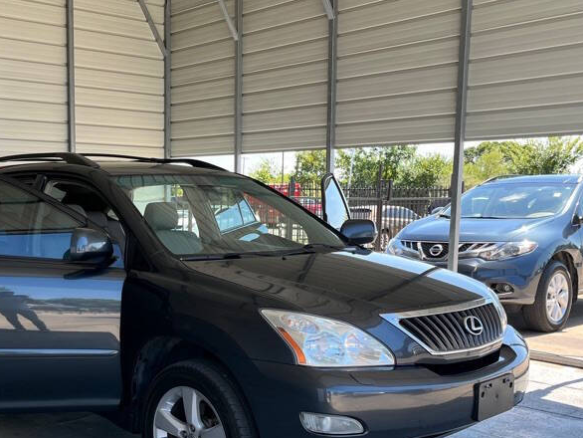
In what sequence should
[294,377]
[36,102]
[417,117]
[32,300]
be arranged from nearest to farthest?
[294,377]
[32,300]
[417,117]
[36,102]

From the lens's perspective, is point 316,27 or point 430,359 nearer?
point 430,359

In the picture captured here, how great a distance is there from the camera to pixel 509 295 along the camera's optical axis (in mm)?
7377

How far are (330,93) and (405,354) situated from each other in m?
5.73

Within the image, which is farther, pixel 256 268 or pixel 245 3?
pixel 245 3

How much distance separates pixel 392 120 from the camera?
7880 mm

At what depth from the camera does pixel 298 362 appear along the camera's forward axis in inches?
113

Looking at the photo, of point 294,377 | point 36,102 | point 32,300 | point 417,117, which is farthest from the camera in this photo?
point 36,102

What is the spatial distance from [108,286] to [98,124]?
265 inches

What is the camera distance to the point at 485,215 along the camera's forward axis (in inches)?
330

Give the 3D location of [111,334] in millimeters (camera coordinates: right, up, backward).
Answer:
(-843, -543, -3424)

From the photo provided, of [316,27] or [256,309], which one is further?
[316,27]

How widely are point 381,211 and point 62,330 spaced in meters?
7.86

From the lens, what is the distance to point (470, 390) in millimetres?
3118

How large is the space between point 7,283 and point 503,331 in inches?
93.4

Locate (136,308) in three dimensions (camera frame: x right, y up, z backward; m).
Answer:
(-0.73, -0.42, -3.44)

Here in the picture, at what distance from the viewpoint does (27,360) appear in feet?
11.0

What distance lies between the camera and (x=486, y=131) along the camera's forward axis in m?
7.15

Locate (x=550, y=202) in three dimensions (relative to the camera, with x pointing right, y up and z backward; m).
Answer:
(2.70, 0.16, -8.19)

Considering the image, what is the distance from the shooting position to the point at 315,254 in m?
3.96

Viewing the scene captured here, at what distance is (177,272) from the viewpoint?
11.1ft

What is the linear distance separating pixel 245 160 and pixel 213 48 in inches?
61.2

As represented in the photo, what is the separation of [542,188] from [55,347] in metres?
6.41
